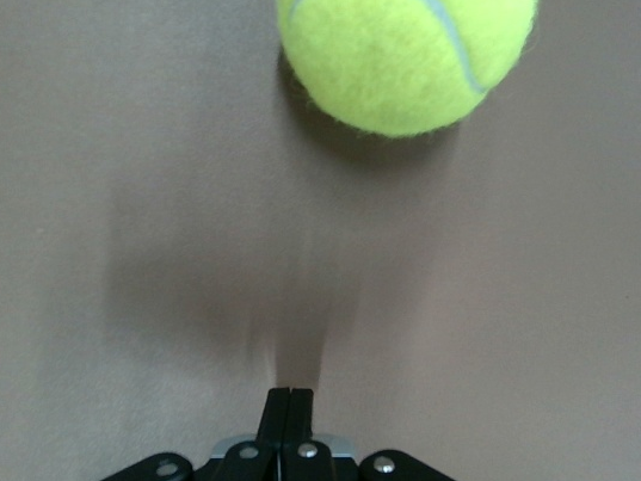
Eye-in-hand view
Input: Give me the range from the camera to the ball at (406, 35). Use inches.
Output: Estimated at 4.2 in.
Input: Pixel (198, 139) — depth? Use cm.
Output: Approximately 14.2 cm.
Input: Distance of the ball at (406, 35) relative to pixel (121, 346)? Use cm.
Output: Best guess: 12.4 cm.
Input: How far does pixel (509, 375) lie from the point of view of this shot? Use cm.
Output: Roughly 17.6 cm.
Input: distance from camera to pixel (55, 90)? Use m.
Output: Maybe 0.133 m.
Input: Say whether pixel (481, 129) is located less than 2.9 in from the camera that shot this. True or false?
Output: false
